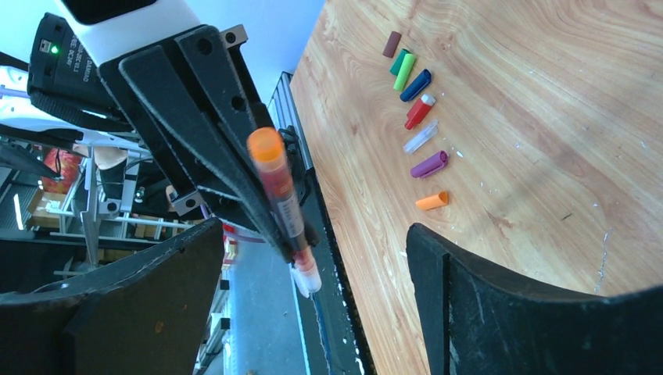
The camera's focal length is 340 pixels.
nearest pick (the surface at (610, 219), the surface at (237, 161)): the surface at (237, 161)
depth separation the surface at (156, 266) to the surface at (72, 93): 0.12 m
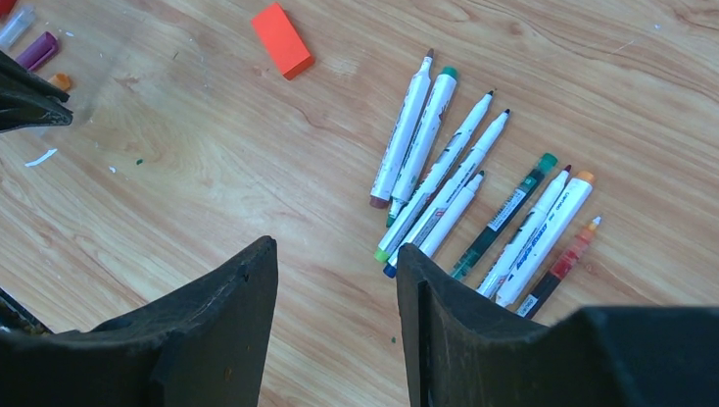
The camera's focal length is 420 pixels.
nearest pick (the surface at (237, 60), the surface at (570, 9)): the surface at (570, 9)
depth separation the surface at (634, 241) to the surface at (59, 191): 0.08 m
